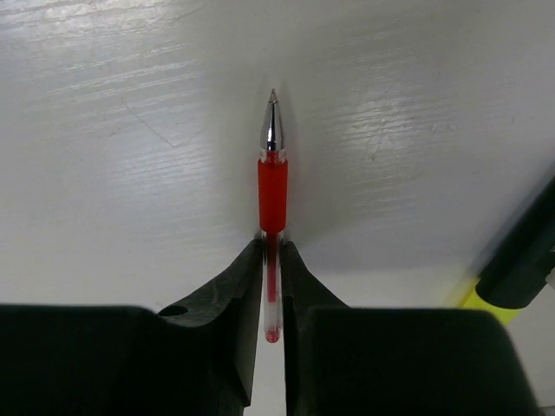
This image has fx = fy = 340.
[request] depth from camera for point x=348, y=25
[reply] It's 10 centimetres away.
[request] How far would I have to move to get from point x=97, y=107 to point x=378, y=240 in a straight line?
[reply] ~12 centimetres
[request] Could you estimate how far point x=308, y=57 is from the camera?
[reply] About 10 centimetres from the camera.
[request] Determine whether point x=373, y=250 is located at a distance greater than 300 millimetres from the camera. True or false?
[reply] False.
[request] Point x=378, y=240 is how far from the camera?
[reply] I'd say 15 centimetres.
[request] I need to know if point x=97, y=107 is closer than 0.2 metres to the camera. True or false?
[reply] True.
